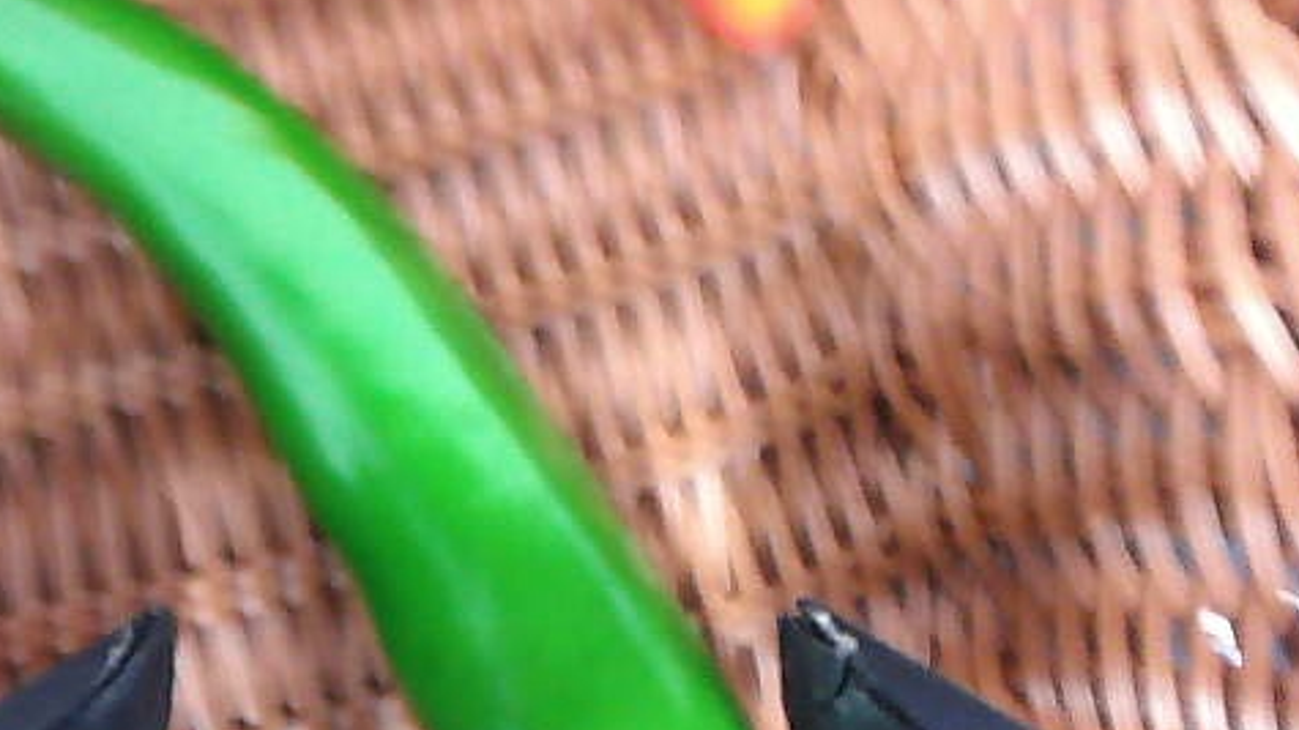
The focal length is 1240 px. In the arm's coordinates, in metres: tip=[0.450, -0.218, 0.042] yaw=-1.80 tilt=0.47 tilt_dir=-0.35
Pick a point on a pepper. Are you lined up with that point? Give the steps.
Pepper: pixel (411, 425)
Going straight down, the gripper lands at: (482, 646)
Gap right in the picture ≈ -0.007 m
Gap up in the picture ≈ 0.022 m
Picture right, in the arm's axes = (cos(yaw), sin(yaw)) = (cos(-1.80), sin(-1.80)) = (-0.227, -0.974)
Picture up, in the arm's axes = (-sin(yaw), cos(yaw)) = (0.974, -0.227)
Move = gap right × picture right + gap up × picture up = -0.007 × (-0.227, -0.974) + 0.022 × (0.974, -0.227) = (0.023, 0.002) m
New position = tip + move = (0.450, -0.218) + (0.023, 0.002) = (0.473, -0.216) m
Length of the move = √(0.023² + 0.002²) = 0.023 m
Lined up (within 0.02 m)? 0.023 ≥ 0.02, so no
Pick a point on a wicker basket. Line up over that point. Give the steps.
Wicker basket: pixel (1010, 285)
Going straight down, the gripper lands at: (482, 646)
Gap right in the picture ≈ 0.055 m
Gap up in the picture ≈ 0.037 m
Picture right, in the arm's axes = (cos(yaw), sin(yaw)) = (cos(-1.80), sin(-1.80)) = (-0.227, -0.974)
Picture up, in the arm's axes = (-sin(yaw), cos(yaw)) = (0.974, -0.227)
Move = gap right × picture right + gap up × picture up = 0.055 × (-0.227, -0.974) + 0.037 × (0.974, -0.227) = (0.024, -0.062) m
New position = tip + move = (0.450, -0.218) + (0.024, -0.062) = (0.474, -0.280) m
Length of the move = √(0.024² + (-0.062)²) = 0.066 m
Lined up to begin with (within 0.02 m)? 0.066 ≥ 0.02, so no
